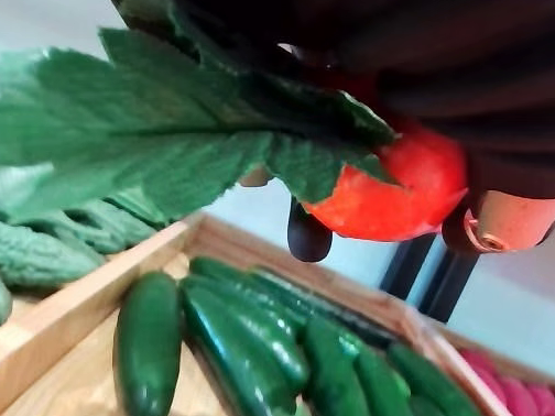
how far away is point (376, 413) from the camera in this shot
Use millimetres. approx. 240 millimetres
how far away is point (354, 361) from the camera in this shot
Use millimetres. approx. 287 millimetres
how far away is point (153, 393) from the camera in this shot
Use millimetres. approx. 205 millimetres
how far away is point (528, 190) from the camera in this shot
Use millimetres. approx. 88 millimetres
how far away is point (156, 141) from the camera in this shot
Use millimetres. approx. 76 millimetres
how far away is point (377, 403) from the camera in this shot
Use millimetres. approx. 247 millimetres
